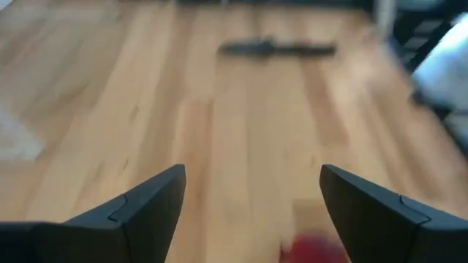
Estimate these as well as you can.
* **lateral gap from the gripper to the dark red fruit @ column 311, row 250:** 6 cm right
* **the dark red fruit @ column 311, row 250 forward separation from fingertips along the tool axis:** 8 cm
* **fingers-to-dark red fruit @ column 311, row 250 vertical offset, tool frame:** 12 cm down
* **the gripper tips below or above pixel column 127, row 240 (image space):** above
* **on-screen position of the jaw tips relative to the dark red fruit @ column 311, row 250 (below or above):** above
